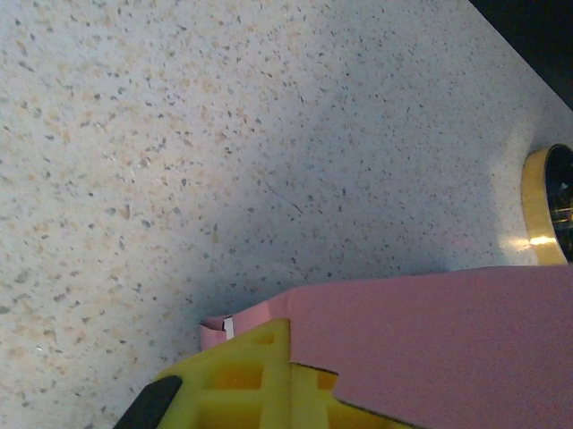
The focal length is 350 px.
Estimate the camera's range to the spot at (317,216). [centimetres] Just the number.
20.1
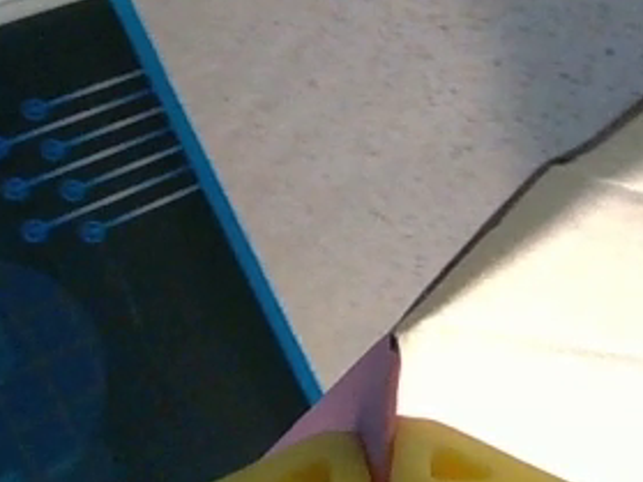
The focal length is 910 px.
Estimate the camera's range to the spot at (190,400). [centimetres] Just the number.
72.7
